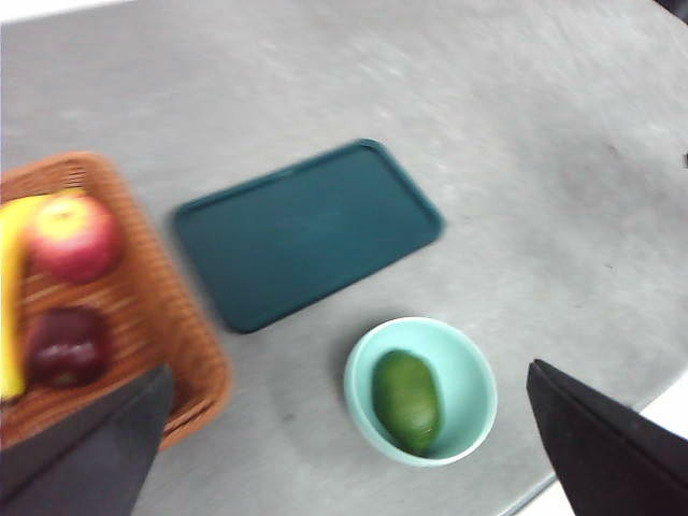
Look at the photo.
**Quick one: is the avocado at pixel <404, 391> leftward of the tool tip? (yes/no)**
no

**how far to the wicker basket at pixel <158, 327> from the fingertips
[centimeters] Leave out the unit.**
35.3

**How far across, left or right, is the red apple at pixel <75, 237> from the jaws? [centimeters] Leave out the unit. Use signs: + is right.**
-22.9

**Vertical offset of the avocado at pixel <404, 391> w.r.t. gripper axis, tool frame. [centimeters] Leave out the unit. Use signs: + is up.**
-17.2

